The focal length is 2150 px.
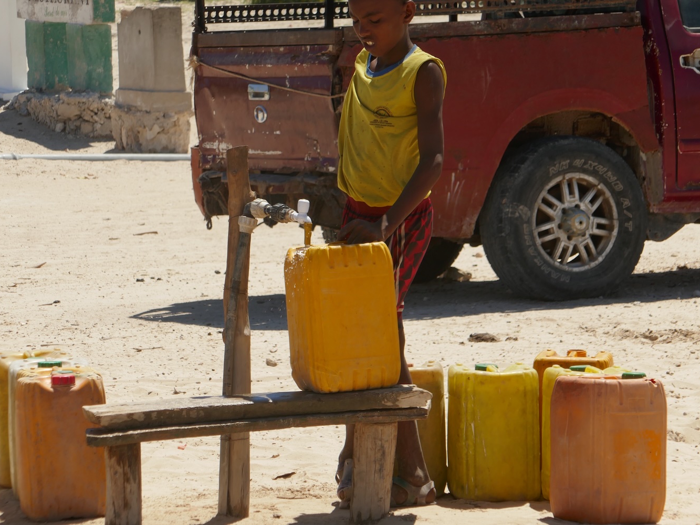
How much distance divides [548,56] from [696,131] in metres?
1.13

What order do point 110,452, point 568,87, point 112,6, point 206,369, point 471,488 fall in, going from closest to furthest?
point 110,452 < point 471,488 < point 206,369 < point 568,87 < point 112,6

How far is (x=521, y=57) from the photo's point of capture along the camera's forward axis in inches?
521

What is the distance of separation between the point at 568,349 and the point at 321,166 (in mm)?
2296

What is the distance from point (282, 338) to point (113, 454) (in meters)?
6.22

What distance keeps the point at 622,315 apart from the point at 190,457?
488 cm

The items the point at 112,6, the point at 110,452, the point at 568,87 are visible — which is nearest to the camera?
the point at 110,452

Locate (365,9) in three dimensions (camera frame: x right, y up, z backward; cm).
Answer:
(5, 80, -677)

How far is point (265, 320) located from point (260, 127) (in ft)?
4.03

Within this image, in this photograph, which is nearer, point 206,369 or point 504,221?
point 206,369

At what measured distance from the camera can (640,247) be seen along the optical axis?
13864 mm

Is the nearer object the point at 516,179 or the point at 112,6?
the point at 516,179

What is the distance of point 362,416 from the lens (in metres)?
6.59

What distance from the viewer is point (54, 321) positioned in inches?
526

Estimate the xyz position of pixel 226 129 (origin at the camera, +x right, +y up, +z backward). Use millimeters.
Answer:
(-789, 848, -13712)

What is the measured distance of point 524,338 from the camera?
12108 mm

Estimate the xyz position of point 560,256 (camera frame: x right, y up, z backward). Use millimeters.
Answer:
(1352, 39, -13857)

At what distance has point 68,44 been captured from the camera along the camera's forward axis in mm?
30897

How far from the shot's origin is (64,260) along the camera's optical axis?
1774 cm

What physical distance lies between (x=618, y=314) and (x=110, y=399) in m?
4.22

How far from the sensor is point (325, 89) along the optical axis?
42.5 ft

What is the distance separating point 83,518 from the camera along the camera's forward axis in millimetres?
7287

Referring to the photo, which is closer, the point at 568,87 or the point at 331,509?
the point at 331,509
